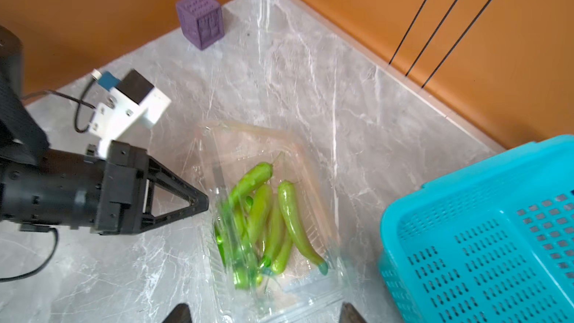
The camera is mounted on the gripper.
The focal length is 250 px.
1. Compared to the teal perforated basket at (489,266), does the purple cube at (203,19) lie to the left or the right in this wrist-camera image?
left
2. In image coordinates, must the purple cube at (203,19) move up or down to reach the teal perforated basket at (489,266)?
down
